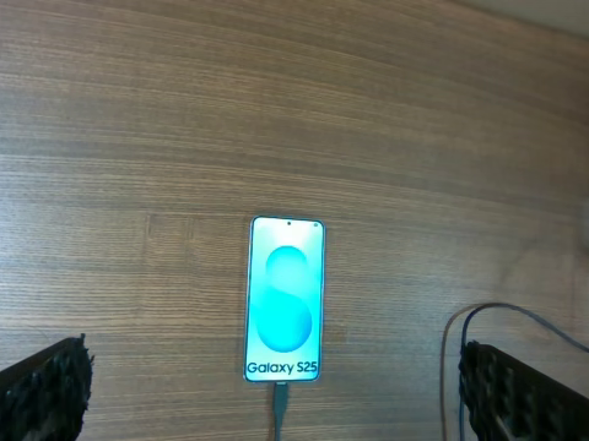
From the spot at pixel column 360, row 413, how far is the spot at pixel column 153, row 344?
[A] 427 mm [B] 95 mm [C] 202 mm
C
i need the depth for the spot at pixel column 518, row 417
[A] 50 mm [B] 78 mm [C] 33 mm [D] 21 mm
B
What is the depth value of the spot at pixel column 84, row 275?
[A] 319 mm [B] 149 mm
A
I'd like the distance from the camera to the spot at pixel column 153, row 344.
[A] 329 mm [B] 101 mm [C] 593 mm [D] 182 mm
A
I'd like the distance from the camera to the spot at pixel column 360, row 413.
[A] 376 mm [B] 726 mm
A
Please tell me the depth of the spot at pixel column 38, row 283 as seen from the camera.
[A] 610 mm [B] 308 mm
B
